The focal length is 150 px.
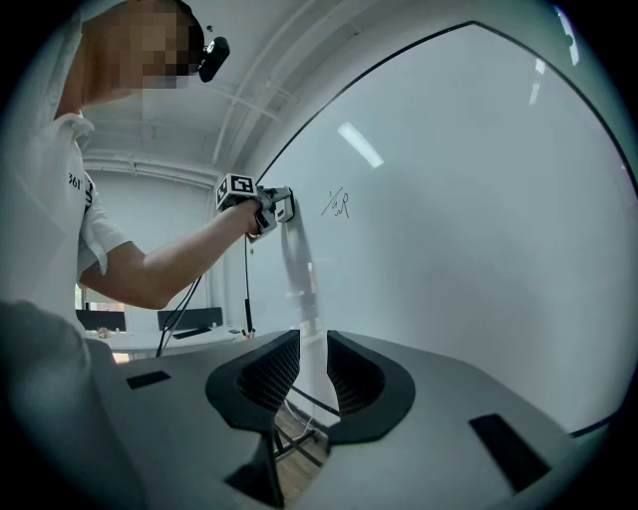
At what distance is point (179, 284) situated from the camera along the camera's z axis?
0.716 ft

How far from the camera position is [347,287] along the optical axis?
0.31 metres

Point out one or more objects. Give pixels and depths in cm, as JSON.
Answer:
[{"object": "scribble", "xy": [339, 204], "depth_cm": 33.0}]

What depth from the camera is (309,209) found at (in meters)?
0.41

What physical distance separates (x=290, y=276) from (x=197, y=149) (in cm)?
301.4

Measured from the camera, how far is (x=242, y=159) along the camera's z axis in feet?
7.77

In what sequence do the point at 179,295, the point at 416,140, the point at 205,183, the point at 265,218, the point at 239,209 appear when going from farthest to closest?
the point at 205,183
the point at 179,295
the point at 265,218
the point at 239,209
the point at 416,140

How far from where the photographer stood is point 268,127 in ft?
5.90

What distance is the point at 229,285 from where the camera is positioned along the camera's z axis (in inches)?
79.40

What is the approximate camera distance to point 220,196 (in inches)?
11.99

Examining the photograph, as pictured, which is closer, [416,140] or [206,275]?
[416,140]

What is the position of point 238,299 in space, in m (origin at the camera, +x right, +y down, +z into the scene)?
(-1.082, 0.631, 1.871)

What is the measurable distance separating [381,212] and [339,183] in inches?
5.22

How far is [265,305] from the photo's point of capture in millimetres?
572

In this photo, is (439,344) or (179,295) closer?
(439,344)

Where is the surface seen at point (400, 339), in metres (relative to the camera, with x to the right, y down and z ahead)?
(0.141, 0.147, 0.217)

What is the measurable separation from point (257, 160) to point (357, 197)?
225.0 cm

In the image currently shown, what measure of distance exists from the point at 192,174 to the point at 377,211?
2796mm
